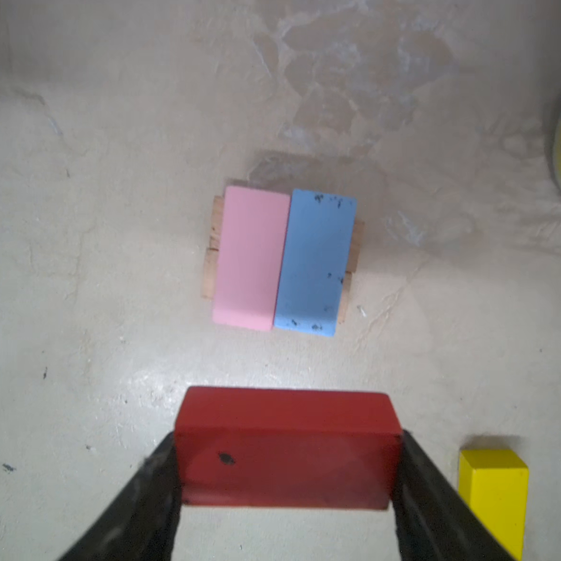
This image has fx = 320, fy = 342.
Question: How far should you strafe to line up with the pink block at <250, 256>? Reply in plain English.
Answer: Around 1.5 centimetres to the left.

Question: How far should you strafe to line up with the light blue block at <314, 261>? Reply in plain English.
Answer: Around 1.4 centimetres to the right.

Question: The light blue block at <314, 261> — how far ahead of the fingertips along the approach axis? Reply in plain English.
Answer: 7.0 centimetres more.

Question: For the fingers to point straight at the red block at <287, 449>, how much horizontal and vertical travel is needed? Reply in plain English.
Answer: Move 0.1 centimetres to the right and 1.0 centimetres up.

Question: how far do I still have to push forward to be even with the pink block at <250, 256>
Reply in plain English.
Answer: Looks like 7.2 centimetres.

